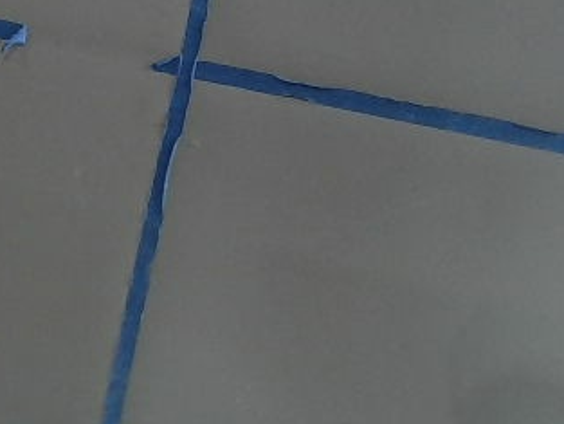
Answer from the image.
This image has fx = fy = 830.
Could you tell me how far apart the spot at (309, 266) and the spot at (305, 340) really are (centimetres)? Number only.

3.6

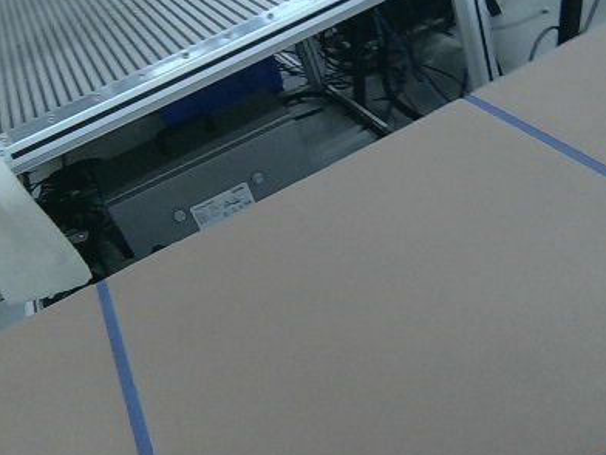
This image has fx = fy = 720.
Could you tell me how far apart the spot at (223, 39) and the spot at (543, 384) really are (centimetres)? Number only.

92.5

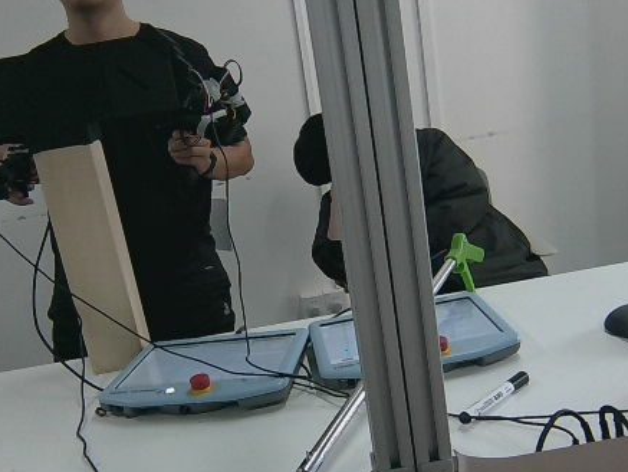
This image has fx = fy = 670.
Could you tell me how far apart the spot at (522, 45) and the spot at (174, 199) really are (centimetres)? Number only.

158.2

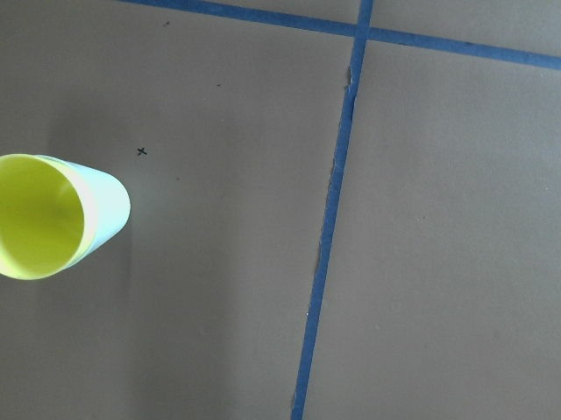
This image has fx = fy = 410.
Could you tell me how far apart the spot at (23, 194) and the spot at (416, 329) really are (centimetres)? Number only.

32.9

